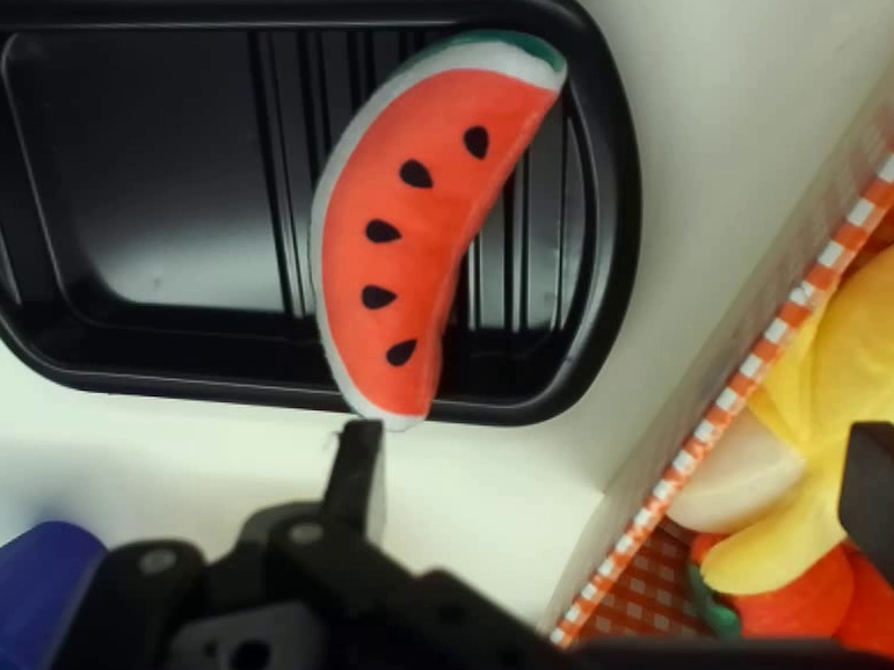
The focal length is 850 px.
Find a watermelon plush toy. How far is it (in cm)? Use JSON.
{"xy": [438, 133], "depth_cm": 23.9}
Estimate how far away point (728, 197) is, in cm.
28.2
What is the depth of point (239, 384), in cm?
33.2
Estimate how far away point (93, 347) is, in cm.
34.8
